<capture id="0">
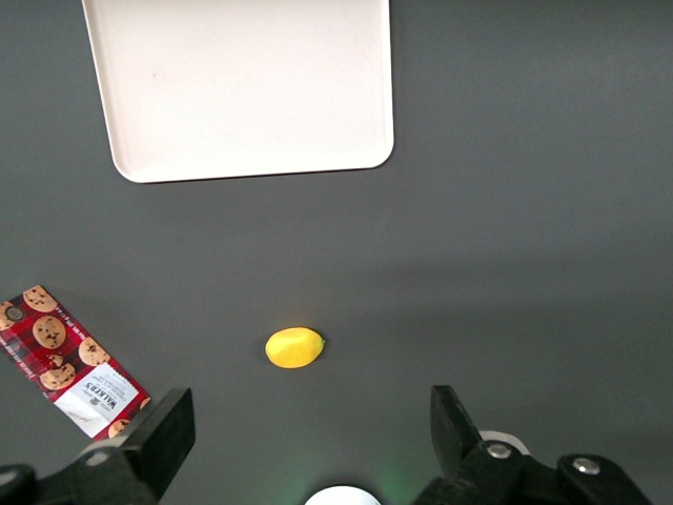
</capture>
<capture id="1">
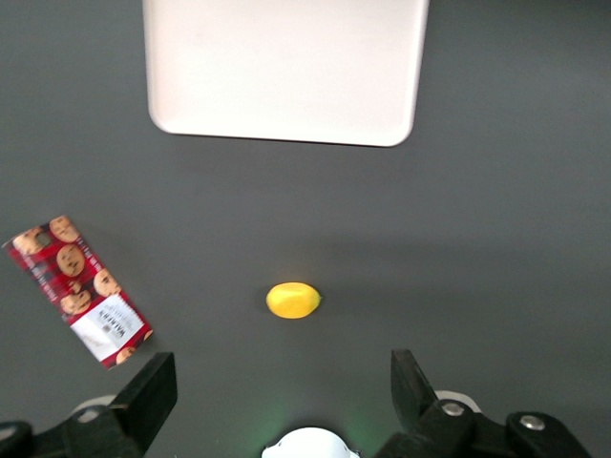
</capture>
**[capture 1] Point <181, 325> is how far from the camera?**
I'd say 64.0 cm.

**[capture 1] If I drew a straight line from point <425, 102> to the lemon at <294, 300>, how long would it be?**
Straight line: 35.4 cm.

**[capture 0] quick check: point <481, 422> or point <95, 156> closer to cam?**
I'd say point <95, 156>.

